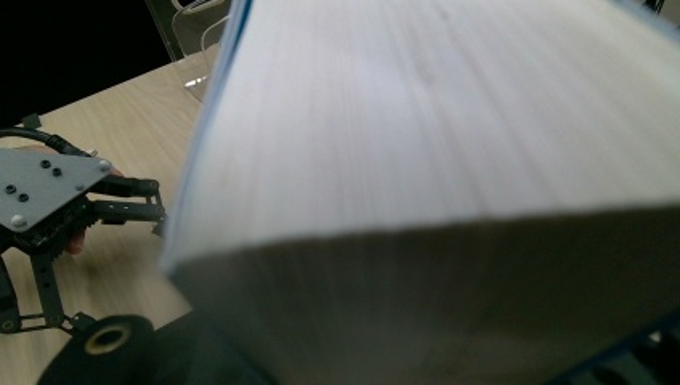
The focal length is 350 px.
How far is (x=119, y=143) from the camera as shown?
0.438 metres

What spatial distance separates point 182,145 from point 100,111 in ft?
0.597

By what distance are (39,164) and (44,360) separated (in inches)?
6.04

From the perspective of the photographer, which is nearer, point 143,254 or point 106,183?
point 106,183

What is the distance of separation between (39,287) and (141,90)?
0.382 metres

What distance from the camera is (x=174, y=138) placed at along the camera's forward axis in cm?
43.2

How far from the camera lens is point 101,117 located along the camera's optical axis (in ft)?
1.598

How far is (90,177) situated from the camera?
22.6 cm

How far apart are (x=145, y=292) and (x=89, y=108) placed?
0.369 meters

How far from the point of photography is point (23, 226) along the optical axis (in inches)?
8.03

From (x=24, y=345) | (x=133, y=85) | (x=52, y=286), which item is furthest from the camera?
(x=133, y=85)

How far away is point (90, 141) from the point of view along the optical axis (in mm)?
448

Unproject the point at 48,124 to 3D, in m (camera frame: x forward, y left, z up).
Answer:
(0.489, 0.410, 0.096)

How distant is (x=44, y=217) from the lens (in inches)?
8.30

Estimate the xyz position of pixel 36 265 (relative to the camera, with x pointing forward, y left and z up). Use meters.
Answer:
(0.233, 0.205, -0.050)

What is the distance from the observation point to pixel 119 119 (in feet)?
1.568

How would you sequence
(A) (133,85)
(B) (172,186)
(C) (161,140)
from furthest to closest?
(A) (133,85) > (C) (161,140) > (B) (172,186)

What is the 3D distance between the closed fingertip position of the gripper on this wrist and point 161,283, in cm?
24.9

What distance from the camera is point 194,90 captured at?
0.510 metres

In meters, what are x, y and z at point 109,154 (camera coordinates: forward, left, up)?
(0.424, 0.281, 0.046)

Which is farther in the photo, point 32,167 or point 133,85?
point 133,85

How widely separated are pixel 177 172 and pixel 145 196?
0.105 metres

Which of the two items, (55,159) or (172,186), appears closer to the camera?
(55,159)

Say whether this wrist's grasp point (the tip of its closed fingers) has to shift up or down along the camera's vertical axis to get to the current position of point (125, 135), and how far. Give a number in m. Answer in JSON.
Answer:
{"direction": "up", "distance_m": 0.080}

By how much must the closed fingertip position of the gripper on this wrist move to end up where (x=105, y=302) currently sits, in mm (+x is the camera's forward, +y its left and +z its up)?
(172, 201, -84)

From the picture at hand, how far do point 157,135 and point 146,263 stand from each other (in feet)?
0.659
